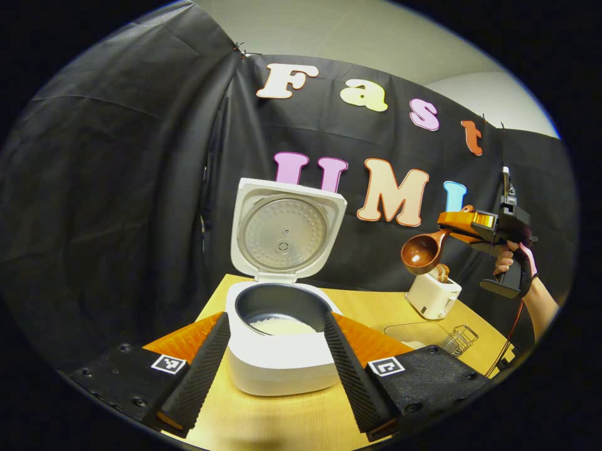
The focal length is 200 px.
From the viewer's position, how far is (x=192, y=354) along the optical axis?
7.2 centimetres

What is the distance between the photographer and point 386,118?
2.490ft

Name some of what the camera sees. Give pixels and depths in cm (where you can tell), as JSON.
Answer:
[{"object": "small clear glass container", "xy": [459, 340]}, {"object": "brown wooden spoon", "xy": [419, 254]}, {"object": "white rice cooker", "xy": [281, 366], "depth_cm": 17.7}, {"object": "transparent mat", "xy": [412, 329]}, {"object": "white toaster", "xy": [433, 294], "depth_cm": 57.5}, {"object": "wooden table", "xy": [369, 307], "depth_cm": 68.0}]

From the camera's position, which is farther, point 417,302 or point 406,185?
point 406,185

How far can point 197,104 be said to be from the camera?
574mm

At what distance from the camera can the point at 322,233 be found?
44.7cm

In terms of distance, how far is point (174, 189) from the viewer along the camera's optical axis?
1.956ft

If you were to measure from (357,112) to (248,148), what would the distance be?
542 millimetres

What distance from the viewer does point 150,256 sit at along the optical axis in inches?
21.27

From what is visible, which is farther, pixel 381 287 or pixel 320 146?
pixel 381 287

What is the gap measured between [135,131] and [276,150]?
0.594 metres

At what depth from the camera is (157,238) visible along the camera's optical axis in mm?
565

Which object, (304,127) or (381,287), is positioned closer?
(304,127)

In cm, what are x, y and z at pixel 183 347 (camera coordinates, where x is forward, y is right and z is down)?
(7.5, -6.2, 7.6)

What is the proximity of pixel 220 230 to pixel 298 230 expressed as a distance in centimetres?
47.9

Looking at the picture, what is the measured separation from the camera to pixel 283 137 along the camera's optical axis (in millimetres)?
814

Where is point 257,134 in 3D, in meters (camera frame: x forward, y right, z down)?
(0.794, -0.184, -0.464)

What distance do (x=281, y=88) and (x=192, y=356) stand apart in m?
1.105
